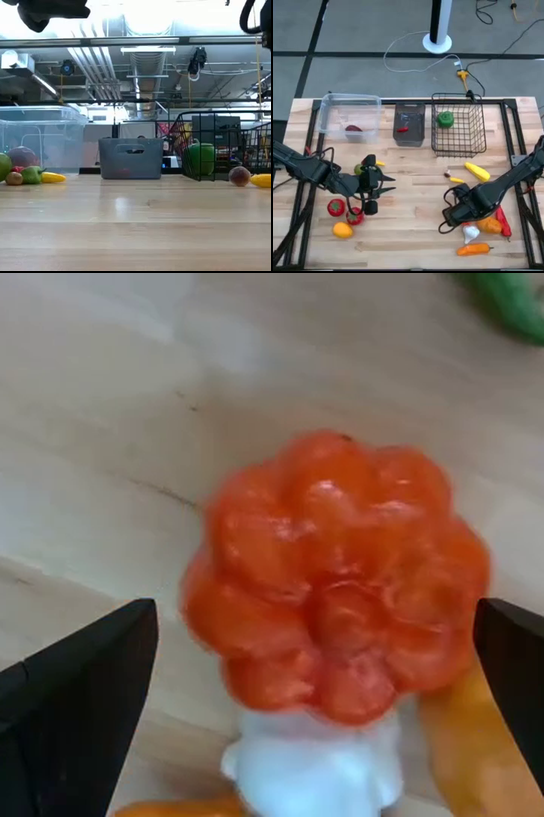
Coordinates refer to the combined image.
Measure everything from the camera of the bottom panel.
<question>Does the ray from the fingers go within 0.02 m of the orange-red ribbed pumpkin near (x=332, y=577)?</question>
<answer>yes</answer>
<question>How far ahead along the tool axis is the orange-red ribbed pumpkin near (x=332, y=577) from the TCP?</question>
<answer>0.01 m</answer>
